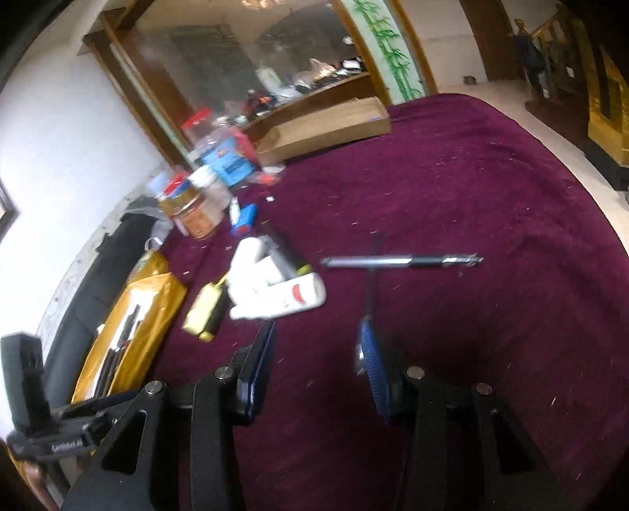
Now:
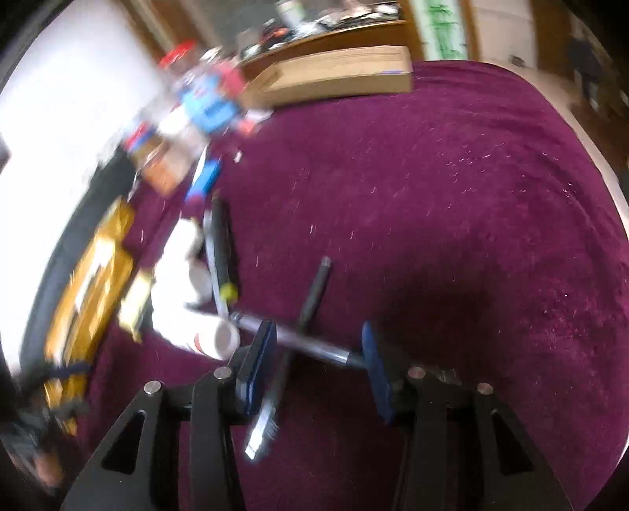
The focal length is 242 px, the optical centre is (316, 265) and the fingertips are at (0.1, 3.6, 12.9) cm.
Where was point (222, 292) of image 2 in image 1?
[299, 270]
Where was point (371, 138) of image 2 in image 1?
[373, 167]
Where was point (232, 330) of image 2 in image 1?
[320, 285]
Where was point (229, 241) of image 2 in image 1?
[288, 246]
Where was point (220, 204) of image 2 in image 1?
[271, 226]
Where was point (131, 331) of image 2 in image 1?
[198, 334]
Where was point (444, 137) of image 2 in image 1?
[424, 154]
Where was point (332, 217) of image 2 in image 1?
[367, 214]
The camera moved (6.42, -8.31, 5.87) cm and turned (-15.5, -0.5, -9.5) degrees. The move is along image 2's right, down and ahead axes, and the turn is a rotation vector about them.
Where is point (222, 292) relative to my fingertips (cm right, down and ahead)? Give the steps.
Match in image 1: (299, 270)
Lens distortion: small
Without the rotation = (299, 270) rotated by (15.5, 0.5, 9.5) degrees = (306, 201)
Shift in y = 201 - 292 = -91 px
Pixels from centre = 201 - 265 = -64 px
Depth = (focal length * move down - pixels from centre * move ahead) / shift = (242 * (-8.31) - (-64) * 5.87) / (-91) = (-2011.02 - (-375.68)) / (-91) = -1635.34 / (-91) = 18.0 cm
Right of the camera ≈ -7.4 cm
Down from the camera ≈ 2.2 cm
From the fingertips = (right, down, depth) - fingertips = (-7.4, 2.2, 18.0) - (0.1, 3.6, 12.9) = (-7.5, -1.4, 5.1) cm
Between the fingers? no
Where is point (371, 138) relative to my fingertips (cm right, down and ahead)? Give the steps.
Match in image 1: (373, 167)
Lens distortion: too large to triangulate
Estimated depth ≈ 23.6 cm
Right of the camera ≈ 6.1 cm
Down from the camera ≈ -14.0 cm
From the fingertips = (right, down, depth) - fingertips = (6.1, -14.0, 23.6) - (0.1, 3.6, 12.9) = (6.0, -17.6, 10.7) cm
Between the fingers? no
